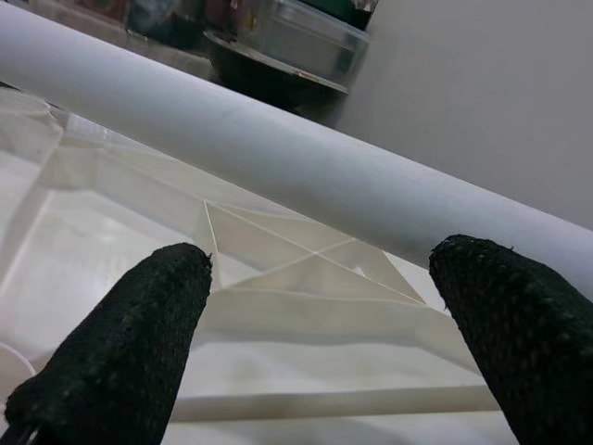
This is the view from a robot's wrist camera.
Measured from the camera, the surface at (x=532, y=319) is 7 cm away.
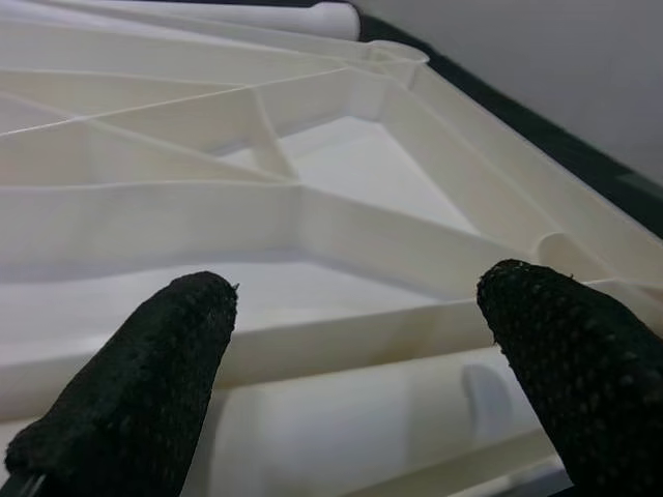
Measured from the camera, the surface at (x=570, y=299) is 7 cm away.
